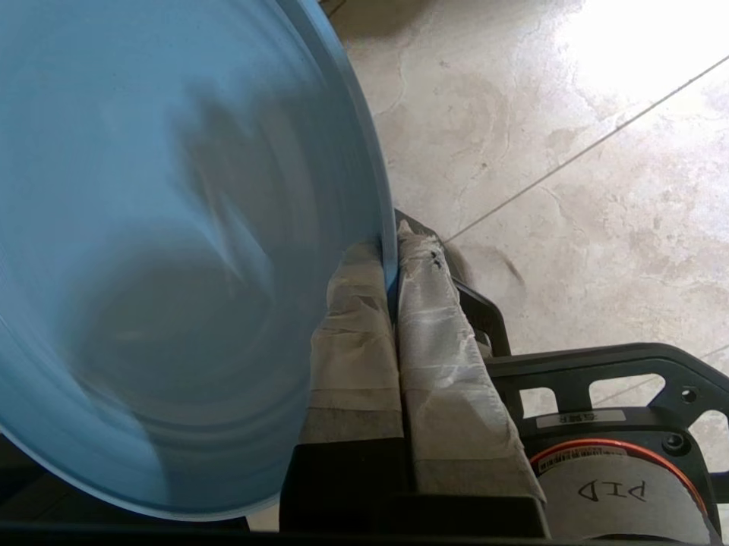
> The tiled floor at (620, 174): more than 300 mm from the lens or not?
yes
> What's the z-distance of point (98, 149) from the camera? Use a full sentence.
Point (98, 149) has a depth from the camera of 162 mm.
> depth from camera for point (393, 274)
Use a full sentence.
Point (393, 274) appears at a camera distance of 121 mm.
